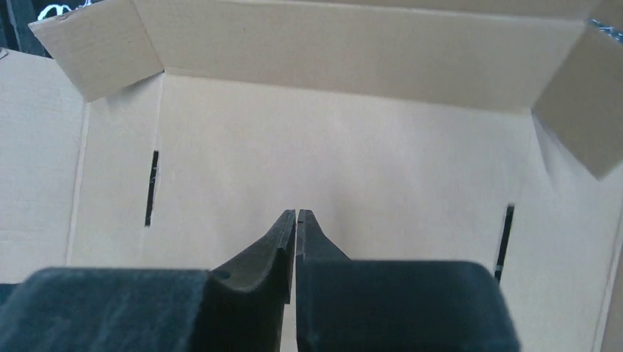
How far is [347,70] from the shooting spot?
0.233m

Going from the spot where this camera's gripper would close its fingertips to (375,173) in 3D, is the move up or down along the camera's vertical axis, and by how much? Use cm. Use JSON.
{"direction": "up", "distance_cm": 2.2}

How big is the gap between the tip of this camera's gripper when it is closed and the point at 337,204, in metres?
0.089

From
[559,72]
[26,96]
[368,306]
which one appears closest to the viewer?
[368,306]

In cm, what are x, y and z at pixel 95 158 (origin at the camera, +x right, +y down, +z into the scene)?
(-18.4, -1.7, 26.8)

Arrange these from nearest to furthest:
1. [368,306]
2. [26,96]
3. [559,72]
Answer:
1. [368,306]
2. [559,72]
3. [26,96]

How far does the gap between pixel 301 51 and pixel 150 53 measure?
0.405 feet

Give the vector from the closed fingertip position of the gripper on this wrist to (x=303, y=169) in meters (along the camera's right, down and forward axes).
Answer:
(0.002, -0.025, 0.091)

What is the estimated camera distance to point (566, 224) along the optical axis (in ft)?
0.695

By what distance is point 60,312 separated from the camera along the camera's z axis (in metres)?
0.030

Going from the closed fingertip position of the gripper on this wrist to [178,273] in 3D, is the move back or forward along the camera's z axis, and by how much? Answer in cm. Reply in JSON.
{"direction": "back", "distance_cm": 11.6}

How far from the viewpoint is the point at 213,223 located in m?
0.249

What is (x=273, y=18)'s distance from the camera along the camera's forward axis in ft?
0.741

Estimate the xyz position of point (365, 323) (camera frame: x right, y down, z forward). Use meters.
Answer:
(0.005, 0.014, 0.030)

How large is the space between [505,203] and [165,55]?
0.916 ft

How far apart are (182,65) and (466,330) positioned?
27.9 cm

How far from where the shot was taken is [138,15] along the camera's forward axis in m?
0.237

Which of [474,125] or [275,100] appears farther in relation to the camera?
[275,100]

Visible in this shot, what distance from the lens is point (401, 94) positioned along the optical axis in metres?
0.232

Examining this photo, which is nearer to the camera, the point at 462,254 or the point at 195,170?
the point at 462,254

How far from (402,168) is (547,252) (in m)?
0.111

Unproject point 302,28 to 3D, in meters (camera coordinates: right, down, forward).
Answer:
(-0.007, -0.107, 0.225)

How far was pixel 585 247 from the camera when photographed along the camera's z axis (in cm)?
21.0

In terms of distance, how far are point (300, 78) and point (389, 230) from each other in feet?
0.431

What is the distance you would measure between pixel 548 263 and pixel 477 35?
15.9cm

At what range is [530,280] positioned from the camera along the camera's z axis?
212 mm

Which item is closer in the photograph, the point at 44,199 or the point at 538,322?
the point at 538,322
